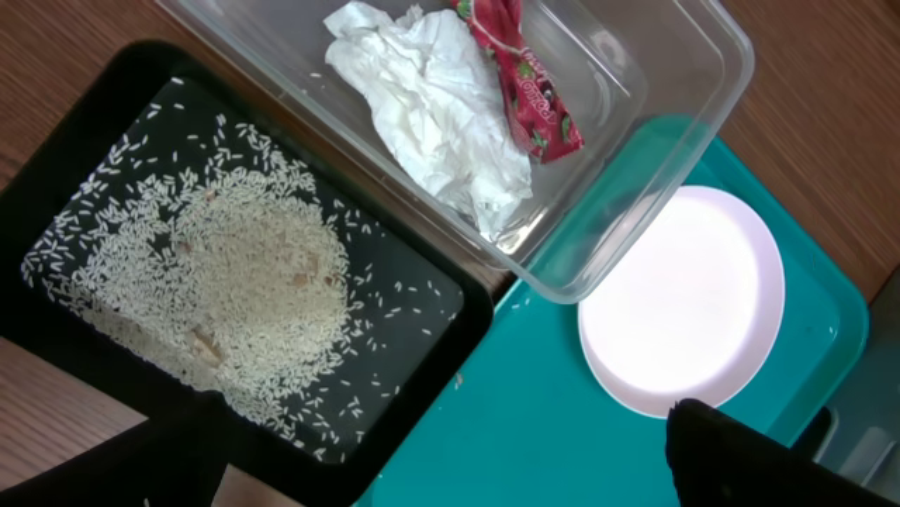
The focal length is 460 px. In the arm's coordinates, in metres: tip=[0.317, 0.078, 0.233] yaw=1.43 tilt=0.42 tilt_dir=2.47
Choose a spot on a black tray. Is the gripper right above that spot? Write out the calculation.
Black tray: at (38, 324)
Going straight down, the gripper lands at: (376, 269)
Gap right in the picture: about -0.211 m
Gap up in the picture: about -0.031 m
Picture right, in the arm's axes = (cos(yaw), sin(yaw)) = (cos(1.43), sin(1.43)) = (0.140, 0.990)
Picture up, in the arm's axes = (-sin(yaw), cos(yaw)) = (-0.990, 0.140)
Move = gap right * picture right + gap up * picture up = -0.211 * (0.140, 0.990) + (-0.031) * (-0.990, 0.140) = (0.001, -0.213) m
Target = tip + move = (0.317, 0.078) + (0.001, -0.213) = (0.318, -0.135) m
Length of the move = sqrt(0.001^2 + (-0.213)^2) = 0.213 m
Lined up (within 0.02 m)? 0.213 >= 0.02, so no
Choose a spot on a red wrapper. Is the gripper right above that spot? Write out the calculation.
Red wrapper: at (542, 126)
Going straight down, the gripper lands at: (376, 269)
Gap right in the picture: about 0.101 m
Gap up in the picture: about 0.096 m
Picture right, in the arm's axes = (cos(yaw), sin(yaw)) = (cos(1.43), sin(1.43)) = (0.140, 0.990)
Picture up, in the arm's axes = (-sin(yaw), cos(yaw)) = (-0.990, 0.140)
Move = gap right * picture right + gap up * picture up = 0.101 * (0.140, 0.990) + 0.096 * (-0.990, 0.140) = (-0.081, 0.113) m
Target = tip + move = (0.317, 0.078) + (-0.081, 0.113) = (0.236, 0.191) m
Length of the move = sqrt((-0.081)^2 + 0.113^2) = 0.139 m
Lined up (within 0.02 m)? 0.139 >= 0.02, so no
